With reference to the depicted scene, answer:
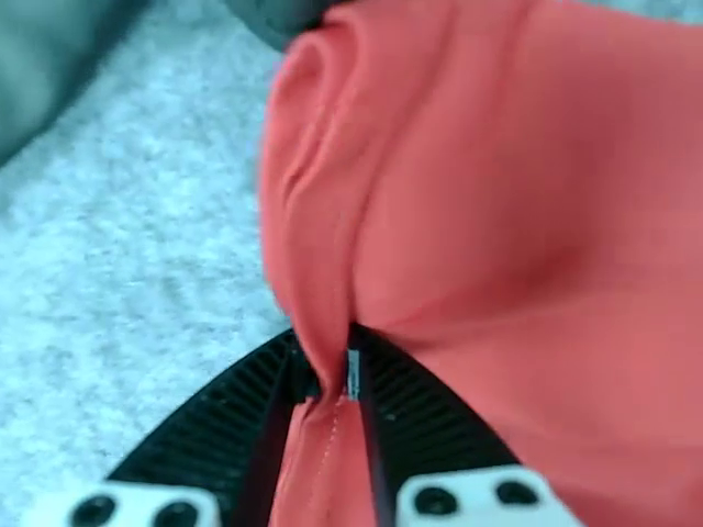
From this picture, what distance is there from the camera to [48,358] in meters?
0.12

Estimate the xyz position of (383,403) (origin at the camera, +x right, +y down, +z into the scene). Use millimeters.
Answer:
(9, 28, 97)

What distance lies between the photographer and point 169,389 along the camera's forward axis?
13.3 cm

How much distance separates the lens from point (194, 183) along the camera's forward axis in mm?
101

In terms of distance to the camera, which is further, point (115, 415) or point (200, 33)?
point (115, 415)

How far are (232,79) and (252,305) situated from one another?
5.3cm

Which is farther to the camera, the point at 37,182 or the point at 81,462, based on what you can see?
the point at 81,462

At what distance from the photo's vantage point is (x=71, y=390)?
0.13 meters

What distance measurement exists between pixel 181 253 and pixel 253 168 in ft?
0.09

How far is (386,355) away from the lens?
11.1 cm

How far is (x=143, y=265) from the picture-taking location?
0.364 feet

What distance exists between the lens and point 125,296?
116 mm

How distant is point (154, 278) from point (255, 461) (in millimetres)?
48

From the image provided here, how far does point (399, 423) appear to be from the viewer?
0.301 feet

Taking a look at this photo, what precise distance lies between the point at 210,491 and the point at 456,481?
0.127 feet

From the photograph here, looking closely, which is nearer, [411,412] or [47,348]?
[411,412]

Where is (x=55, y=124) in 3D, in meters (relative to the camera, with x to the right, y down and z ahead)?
(-0.053, -0.025, 0.094)

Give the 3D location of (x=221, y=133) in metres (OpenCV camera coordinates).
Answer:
(-0.022, -0.023, 0.095)

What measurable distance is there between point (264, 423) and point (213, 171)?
5.0 cm

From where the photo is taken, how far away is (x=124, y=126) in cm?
9.4

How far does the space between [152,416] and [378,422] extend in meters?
0.08
